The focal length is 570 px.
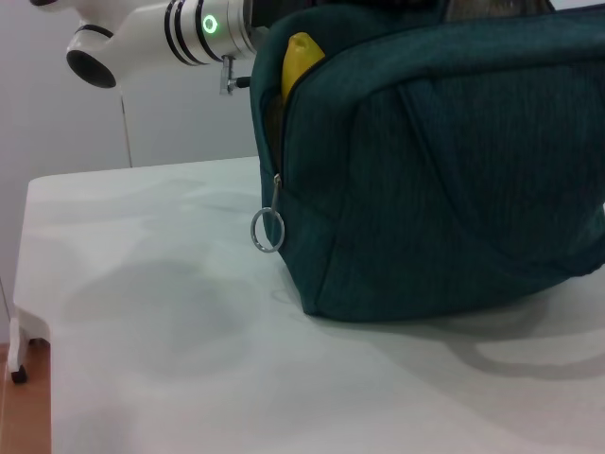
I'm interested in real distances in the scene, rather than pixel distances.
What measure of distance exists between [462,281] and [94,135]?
121.4 cm

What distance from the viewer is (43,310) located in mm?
402

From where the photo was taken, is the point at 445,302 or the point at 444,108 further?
the point at 445,302

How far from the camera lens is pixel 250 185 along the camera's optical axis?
0.698m

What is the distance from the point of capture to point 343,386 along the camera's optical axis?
0.329 m

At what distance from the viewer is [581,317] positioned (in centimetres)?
42.2

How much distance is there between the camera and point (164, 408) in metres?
0.307

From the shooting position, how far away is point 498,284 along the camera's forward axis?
0.363m

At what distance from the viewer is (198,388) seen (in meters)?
0.324

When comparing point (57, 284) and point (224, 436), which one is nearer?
point (224, 436)

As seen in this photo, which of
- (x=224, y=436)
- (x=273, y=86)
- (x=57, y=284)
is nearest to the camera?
(x=224, y=436)

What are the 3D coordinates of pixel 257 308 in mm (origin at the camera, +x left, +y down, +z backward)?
(37, 58, -412)

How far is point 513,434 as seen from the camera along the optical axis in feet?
0.977

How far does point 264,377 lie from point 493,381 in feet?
0.444

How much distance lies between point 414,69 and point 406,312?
16.4cm

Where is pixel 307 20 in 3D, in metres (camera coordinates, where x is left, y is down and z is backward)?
(0.001, -0.128, -0.352)

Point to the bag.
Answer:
(444, 161)

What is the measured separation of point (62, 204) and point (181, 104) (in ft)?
2.723
